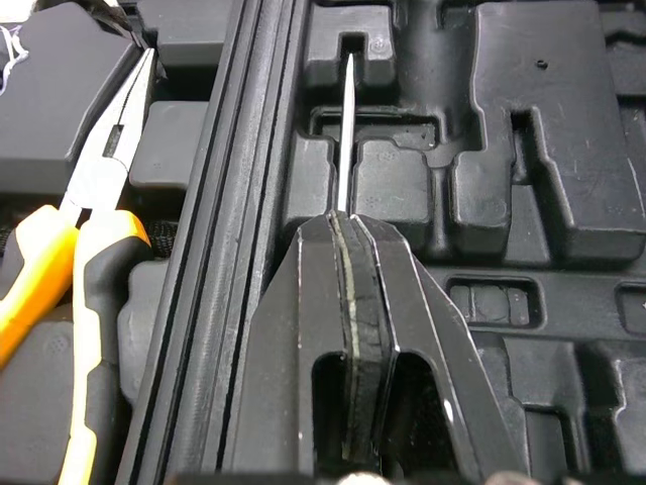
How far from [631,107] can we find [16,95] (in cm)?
20.2

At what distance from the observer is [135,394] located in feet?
0.285

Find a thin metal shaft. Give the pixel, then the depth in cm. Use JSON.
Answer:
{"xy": [345, 131], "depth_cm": 12.1}

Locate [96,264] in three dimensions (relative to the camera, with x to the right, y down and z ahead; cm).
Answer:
(-5.8, 0.6, 10.1)

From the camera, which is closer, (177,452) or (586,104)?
(177,452)

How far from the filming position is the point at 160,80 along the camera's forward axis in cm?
14.2

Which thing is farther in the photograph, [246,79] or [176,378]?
[246,79]

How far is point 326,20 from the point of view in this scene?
13.0 cm

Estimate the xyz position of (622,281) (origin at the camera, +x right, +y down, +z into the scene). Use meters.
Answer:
(0.075, 0.010, 0.099)

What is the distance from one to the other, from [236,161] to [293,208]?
0.021m

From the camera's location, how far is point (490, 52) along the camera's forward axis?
12.3cm

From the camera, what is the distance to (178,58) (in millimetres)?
135

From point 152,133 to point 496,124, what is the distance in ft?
0.334

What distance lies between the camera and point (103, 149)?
12.5cm

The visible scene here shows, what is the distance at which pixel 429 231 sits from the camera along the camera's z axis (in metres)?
0.104

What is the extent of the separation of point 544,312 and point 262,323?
74 millimetres

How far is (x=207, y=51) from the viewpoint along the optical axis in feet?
0.433
